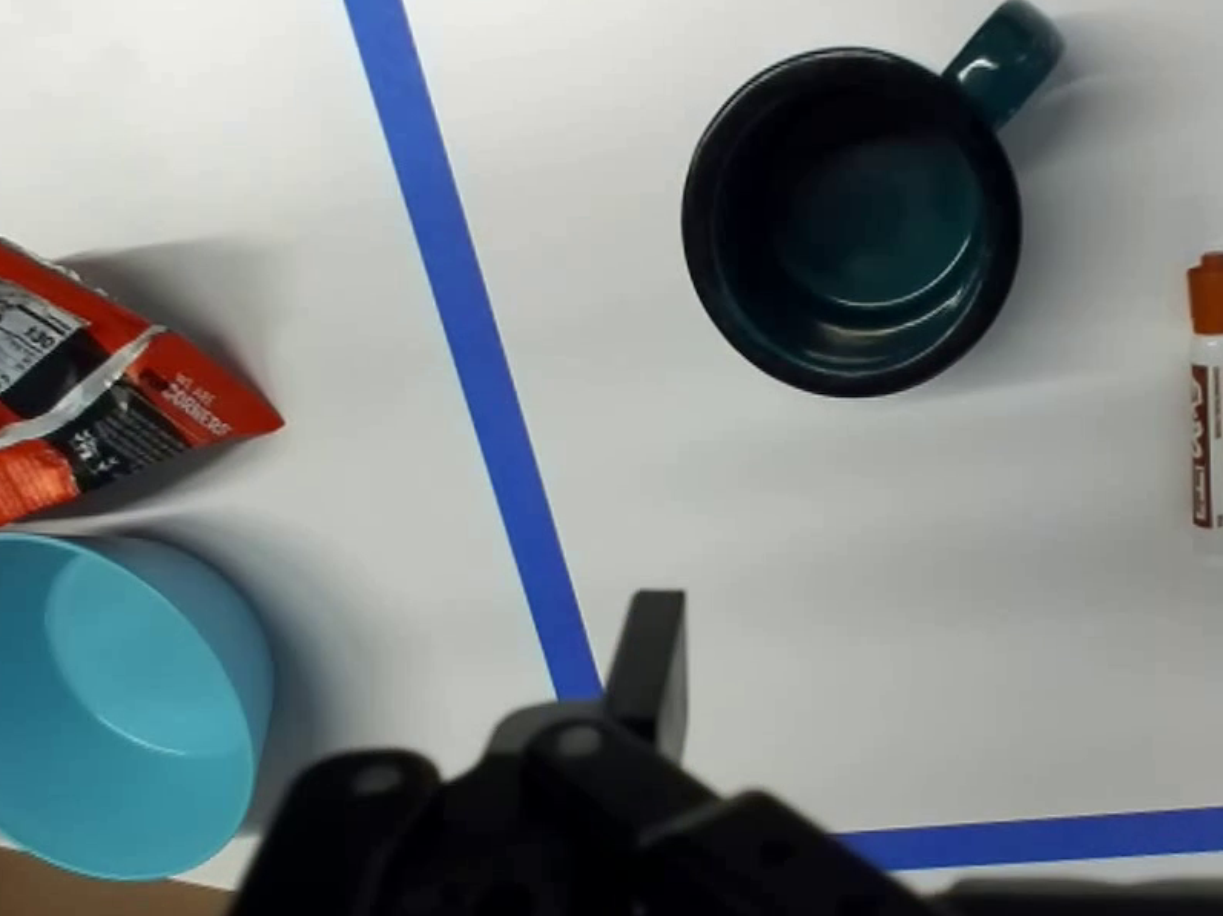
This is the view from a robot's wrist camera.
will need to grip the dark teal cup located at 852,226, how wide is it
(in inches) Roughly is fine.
4 inches
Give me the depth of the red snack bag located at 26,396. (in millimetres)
440 millimetres
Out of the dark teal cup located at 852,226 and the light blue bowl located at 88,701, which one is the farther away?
The light blue bowl
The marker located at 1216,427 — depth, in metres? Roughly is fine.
0.42 metres
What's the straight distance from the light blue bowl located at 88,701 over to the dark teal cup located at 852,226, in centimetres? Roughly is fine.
46 centimetres
